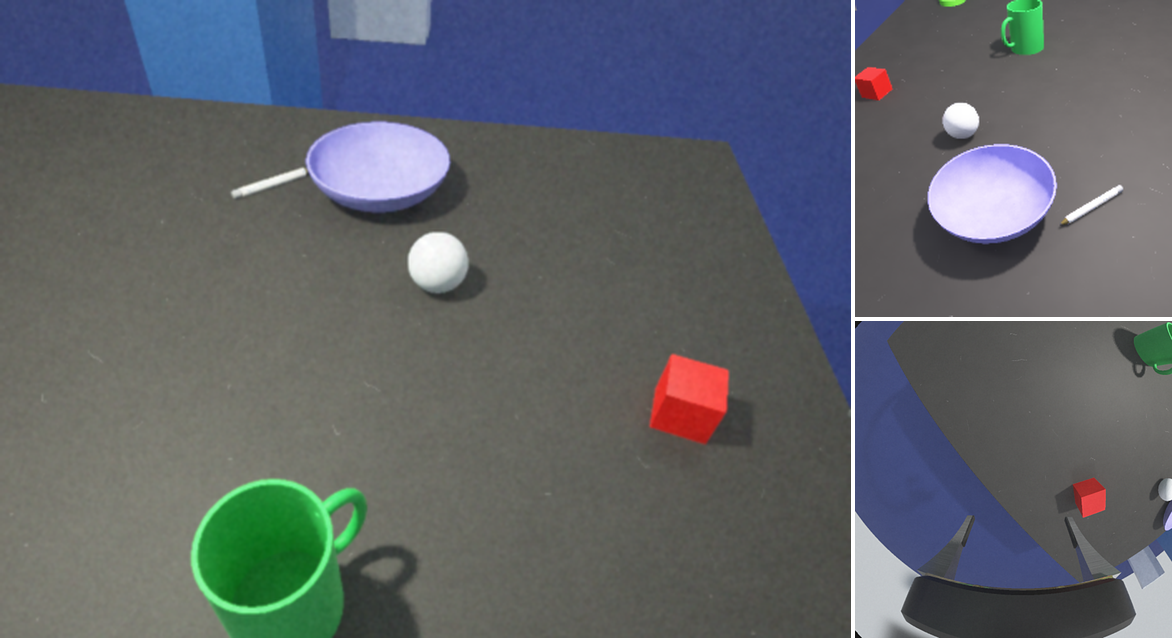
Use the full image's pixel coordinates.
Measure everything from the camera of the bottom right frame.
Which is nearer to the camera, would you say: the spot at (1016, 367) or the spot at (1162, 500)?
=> spot at (1016, 367)
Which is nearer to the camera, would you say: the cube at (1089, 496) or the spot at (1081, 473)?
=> cube at (1089, 496)
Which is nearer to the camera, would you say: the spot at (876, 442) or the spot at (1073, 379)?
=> spot at (1073, 379)
